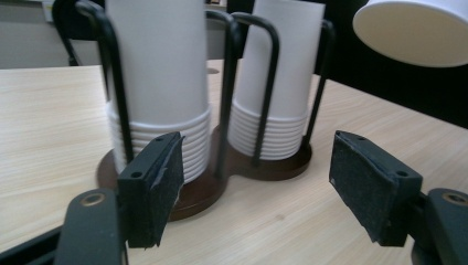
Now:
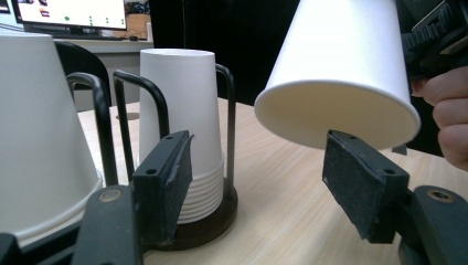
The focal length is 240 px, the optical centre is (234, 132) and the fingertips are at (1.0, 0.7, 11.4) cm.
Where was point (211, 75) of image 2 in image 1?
[317, 25]
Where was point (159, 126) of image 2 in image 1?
[269, 64]
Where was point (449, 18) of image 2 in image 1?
out of view
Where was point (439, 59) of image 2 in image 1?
out of view
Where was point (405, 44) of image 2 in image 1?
out of view
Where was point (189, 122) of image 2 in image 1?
[290, 66]
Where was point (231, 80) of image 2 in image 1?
[332, 34]
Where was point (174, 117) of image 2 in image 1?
[280, 60]
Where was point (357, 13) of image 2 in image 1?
out of view
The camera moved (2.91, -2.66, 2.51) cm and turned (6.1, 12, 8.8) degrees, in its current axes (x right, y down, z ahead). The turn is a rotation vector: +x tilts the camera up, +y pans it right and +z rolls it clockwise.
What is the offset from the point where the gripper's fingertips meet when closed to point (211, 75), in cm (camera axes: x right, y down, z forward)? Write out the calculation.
Match in image 1: (317, 25)
Lens distortion: small
With the camera's turn undone = (317, 25) rotated by (-6.1, -12, -8.8) degrees = (248, 51)
Shift in x = 248 - 211 = 37 px
Pixels from centre = 248 - 234 = 14 px
Depth = (focal length * move right - pixels from centre * move ahead) / shift = (240 * 2.91 - 14 * 2.51) / 37 = (698.4 - 35.14) / 37 = 663.26 / 37 = 17.9 cm
Right of the camera = (x - centre x) * depth / focal length = (211 - 234) * 17.9 / 240 = -1.7 cm
Down from the camera = (y - centre y) * depth / focal length = (75 - 132) * 17.9 / 240 = -4.3 cm
Offset = (right, down, depth) - fingertips = (-1.7, -4.3, 17.9) - (1.0, 0.7, 11.4) = (-2.7, -5.0, 6.5) cm
If I closed now, would that point be between the fingertips? no
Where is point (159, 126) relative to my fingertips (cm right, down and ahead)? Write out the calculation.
Match in image 1: (269, 64)
Lens distortion: small
With the camera's turn undone = (269, 64) rotated by (-6.1, -12, -8.8) degrees = (210, 91)
Shift in x = 210 - 159 = 51 px
Pixels from centre = 210 - 234 = -24 px
Depth = (focal length * move right - pixels from centre * move ahead) / shift = (240 * 2.91 - (-24) * 2.51) / 51 = (698.4 - (-60.24)) / 51 = 758.64 / 51 = 14.9 cm
Right of the camera = (x - centre x) * depth / focal length = (159 - 234) * 14.9 / 240 = -4.7 cm
Down from the camera = (y - centre y) * depth / focal length = (126 - 132) * 14.9 / 240 = -0.4 cm
Offset = (right, down, depth) - fingertips = (-4.7, -0.4, 14.9) - (1.0, 0.7, 11.4) = (-5.7, -1.1, 3.5) cm
If I closed now, would that point be between the fingertips? no
